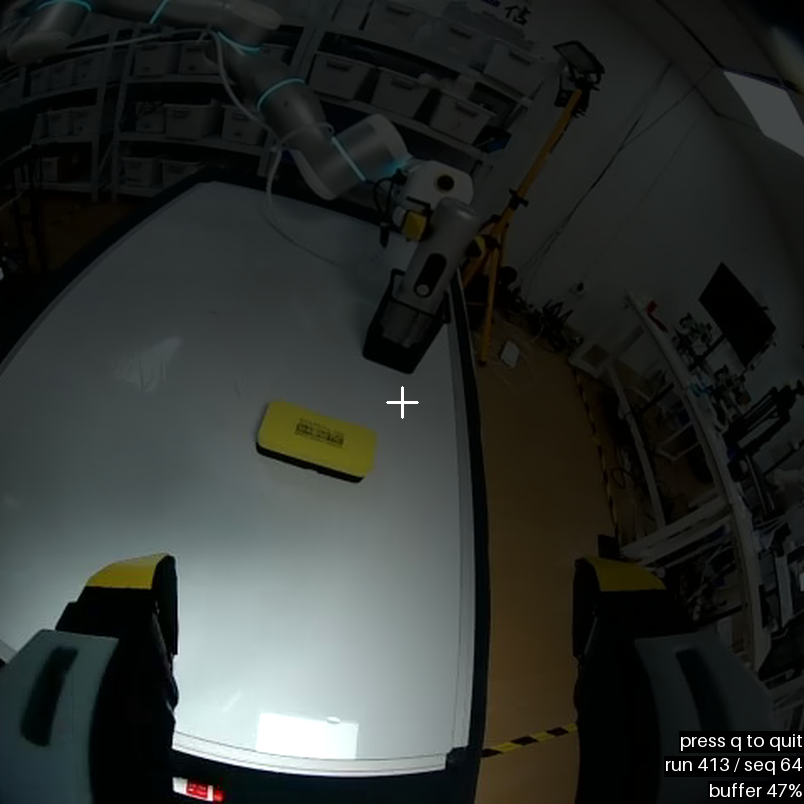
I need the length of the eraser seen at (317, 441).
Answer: about 4.6 inches
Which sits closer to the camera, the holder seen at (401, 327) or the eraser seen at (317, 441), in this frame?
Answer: the eraser
